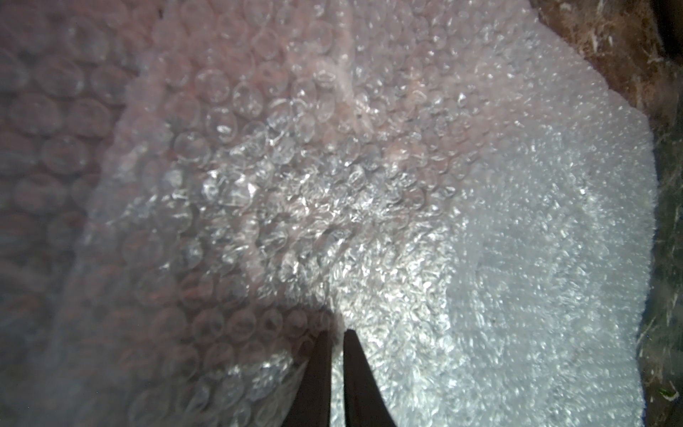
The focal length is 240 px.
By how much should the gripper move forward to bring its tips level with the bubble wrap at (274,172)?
22 mm.

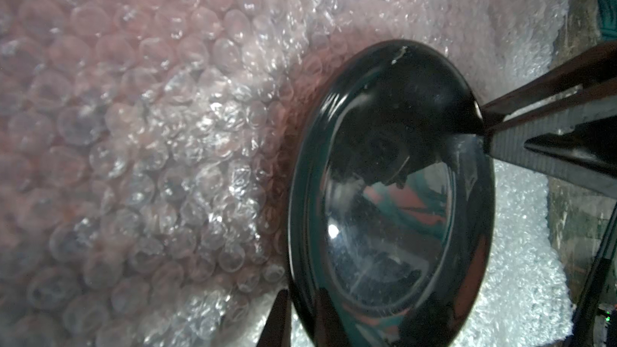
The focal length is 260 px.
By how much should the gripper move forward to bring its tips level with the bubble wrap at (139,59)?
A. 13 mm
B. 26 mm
B. 26 mm

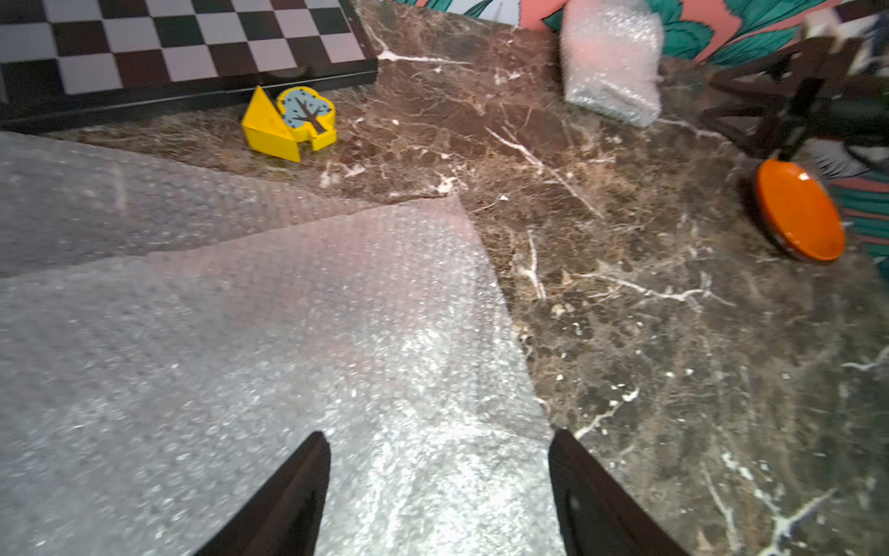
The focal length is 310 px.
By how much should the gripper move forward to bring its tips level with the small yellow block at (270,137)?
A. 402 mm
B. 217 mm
B. 217 mm

